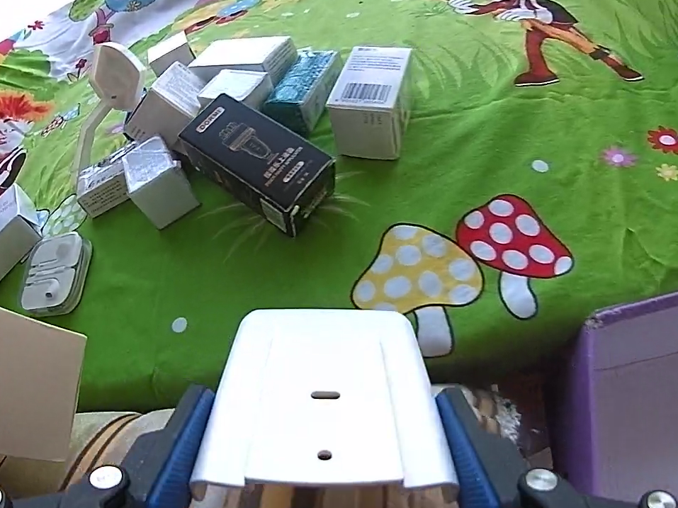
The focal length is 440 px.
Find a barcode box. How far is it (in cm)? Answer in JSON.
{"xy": [368, 100], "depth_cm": 22.8}
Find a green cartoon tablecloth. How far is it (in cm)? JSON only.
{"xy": [567, 157], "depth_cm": 22.6}
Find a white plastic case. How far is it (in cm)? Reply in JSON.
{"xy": [322, 405], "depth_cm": 10.4}
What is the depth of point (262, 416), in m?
0.099
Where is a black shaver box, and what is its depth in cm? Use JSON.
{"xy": [258, 163], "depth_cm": 21.7}
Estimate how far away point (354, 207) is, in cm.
24.6
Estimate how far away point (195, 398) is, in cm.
10.3
